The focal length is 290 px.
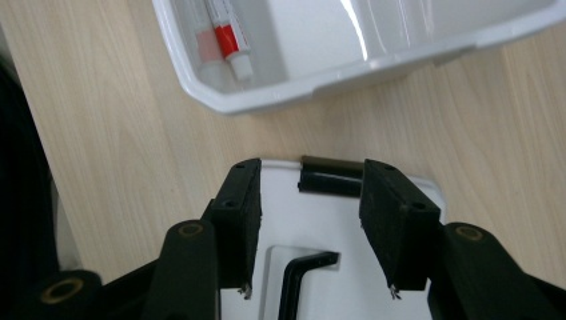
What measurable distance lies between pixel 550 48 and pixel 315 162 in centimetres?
23.0

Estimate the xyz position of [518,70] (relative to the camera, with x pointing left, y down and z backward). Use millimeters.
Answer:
(-207, -79, -252)

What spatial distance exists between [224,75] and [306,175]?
10.6cm

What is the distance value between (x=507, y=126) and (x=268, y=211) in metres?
0.224

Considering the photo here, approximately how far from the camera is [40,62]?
0.241 meters

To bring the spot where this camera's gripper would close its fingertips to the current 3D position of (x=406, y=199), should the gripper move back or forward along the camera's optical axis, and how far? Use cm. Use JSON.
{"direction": "back", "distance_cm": 3.8}

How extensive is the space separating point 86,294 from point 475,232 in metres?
0.083

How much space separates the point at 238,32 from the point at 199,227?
0.192m

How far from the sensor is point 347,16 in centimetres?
24.5

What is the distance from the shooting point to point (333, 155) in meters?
0.253

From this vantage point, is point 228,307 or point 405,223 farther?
point 228,307

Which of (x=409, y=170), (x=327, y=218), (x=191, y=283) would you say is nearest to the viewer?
(x=191, y=283)

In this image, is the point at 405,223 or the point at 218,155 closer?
the point at 405,223

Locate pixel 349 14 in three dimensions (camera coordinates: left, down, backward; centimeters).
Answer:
(-5.6, -12.4, -24.5)

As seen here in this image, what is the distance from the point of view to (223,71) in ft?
0.779

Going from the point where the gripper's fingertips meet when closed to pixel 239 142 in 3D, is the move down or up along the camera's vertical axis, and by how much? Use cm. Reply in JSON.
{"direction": "up", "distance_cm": 2.2}

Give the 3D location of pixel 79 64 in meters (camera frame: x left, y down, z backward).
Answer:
(0.171, -0.080, -0.242)

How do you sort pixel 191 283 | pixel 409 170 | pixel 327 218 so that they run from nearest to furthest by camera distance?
1. pixel 191 283
2. pixel 327 218
3. pixel 409 170

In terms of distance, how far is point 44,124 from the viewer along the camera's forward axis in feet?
0.801

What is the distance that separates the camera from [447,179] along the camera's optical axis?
25.7 centimetres

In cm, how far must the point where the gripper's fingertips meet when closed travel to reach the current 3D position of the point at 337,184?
11.7

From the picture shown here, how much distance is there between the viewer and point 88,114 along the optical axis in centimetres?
24.5

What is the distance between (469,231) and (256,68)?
0.689 feet

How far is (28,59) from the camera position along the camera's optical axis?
24.1 centimetres

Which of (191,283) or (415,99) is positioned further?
(415,99)

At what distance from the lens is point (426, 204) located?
0.238 feet

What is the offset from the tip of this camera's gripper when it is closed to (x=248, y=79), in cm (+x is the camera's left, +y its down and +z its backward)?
(3.6, -7.2, -12.2)
